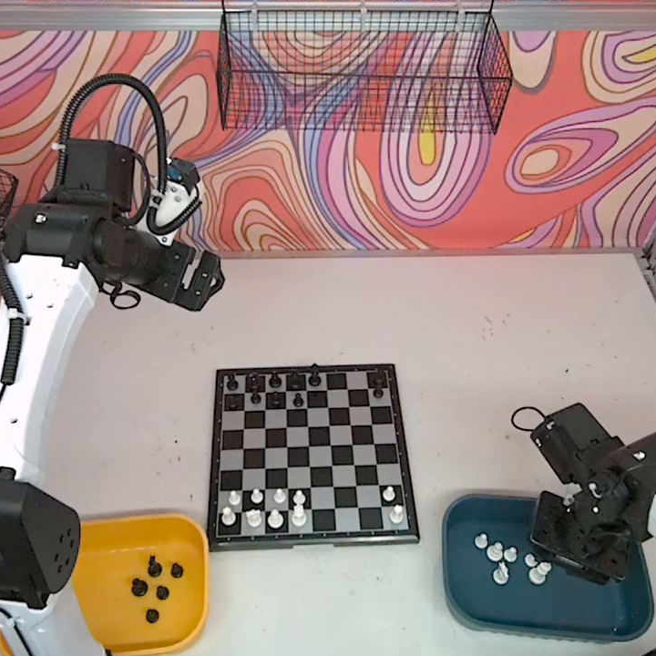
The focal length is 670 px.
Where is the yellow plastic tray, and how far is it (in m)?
(144, 581), 0.850 m
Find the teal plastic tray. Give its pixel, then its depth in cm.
(494, 587), 85.7 cm
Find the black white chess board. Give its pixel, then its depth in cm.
(302, 456), 95.6 cm
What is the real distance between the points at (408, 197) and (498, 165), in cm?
16.3
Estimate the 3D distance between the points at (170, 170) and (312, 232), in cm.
56.7
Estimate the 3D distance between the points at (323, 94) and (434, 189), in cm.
27.2
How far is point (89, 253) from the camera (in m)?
0.55
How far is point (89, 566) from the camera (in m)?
0.87
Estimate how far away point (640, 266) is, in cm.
125.0
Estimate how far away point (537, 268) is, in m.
1.27
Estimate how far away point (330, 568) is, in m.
0.88
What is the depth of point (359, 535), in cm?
88.3
